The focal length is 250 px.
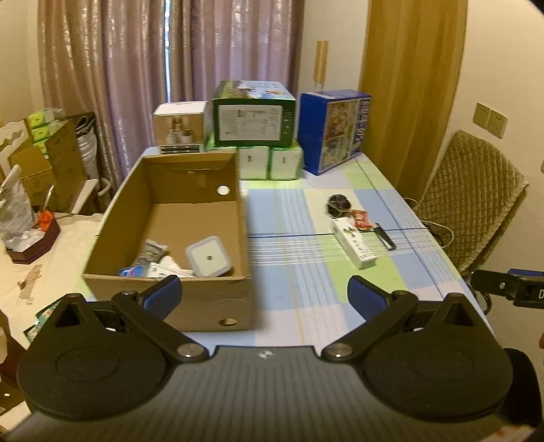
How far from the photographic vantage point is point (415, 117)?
0.88 m

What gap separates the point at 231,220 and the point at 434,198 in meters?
0.95

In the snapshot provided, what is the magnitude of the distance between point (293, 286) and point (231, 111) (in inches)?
16.91

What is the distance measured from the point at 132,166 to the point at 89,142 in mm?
429

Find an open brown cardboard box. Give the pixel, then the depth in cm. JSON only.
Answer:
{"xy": [190, 204], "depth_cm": 60.2}

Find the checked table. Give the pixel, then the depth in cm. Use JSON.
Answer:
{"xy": [306, 289], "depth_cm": 43.2}

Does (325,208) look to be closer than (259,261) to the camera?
No

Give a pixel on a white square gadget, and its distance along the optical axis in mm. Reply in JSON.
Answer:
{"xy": [208, 257], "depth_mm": 421}

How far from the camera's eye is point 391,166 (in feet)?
3.35

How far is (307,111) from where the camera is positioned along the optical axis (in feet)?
2.17

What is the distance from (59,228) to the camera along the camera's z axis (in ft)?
2.83

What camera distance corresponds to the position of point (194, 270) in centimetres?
40.2

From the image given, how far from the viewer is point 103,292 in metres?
0.27

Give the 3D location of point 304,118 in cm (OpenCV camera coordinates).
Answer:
(11.1, -27.6, 68.1)

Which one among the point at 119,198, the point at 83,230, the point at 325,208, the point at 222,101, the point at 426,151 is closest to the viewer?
the point at 119,198

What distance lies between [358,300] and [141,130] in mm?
1828

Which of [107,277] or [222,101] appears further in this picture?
[222,101]

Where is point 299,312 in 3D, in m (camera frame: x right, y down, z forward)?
(0.056, 0.159, 0.393)

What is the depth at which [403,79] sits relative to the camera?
769 millimetres

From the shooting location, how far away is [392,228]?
1.887ft
